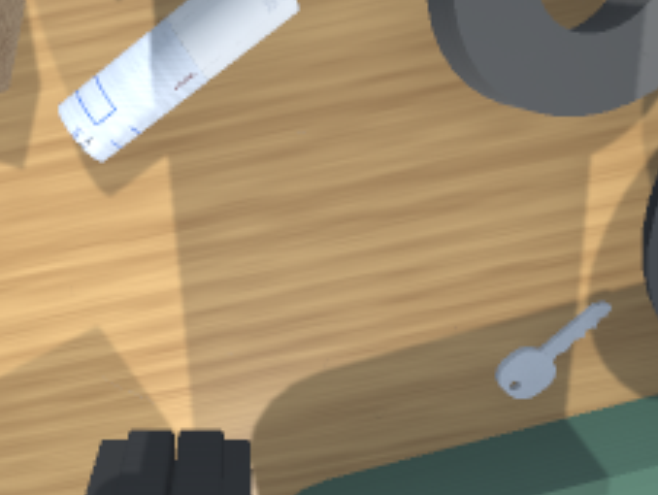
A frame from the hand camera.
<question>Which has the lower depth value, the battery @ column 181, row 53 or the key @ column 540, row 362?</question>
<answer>the battery</answer>
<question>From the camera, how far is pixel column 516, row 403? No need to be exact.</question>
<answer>approximately 0.22 meters</answer>
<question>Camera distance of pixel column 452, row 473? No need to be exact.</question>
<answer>approximately 0.21 meters</answer>
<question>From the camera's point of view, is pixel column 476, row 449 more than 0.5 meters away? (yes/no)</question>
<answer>no</answer>
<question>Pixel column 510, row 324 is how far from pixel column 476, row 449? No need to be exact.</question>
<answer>approximately 0.05 meters</answer>
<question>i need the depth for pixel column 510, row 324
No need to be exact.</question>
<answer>approximately 0.21 meters</answer>
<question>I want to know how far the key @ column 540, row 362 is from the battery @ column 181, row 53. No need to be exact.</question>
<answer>approximately 0.15 meters</answer>
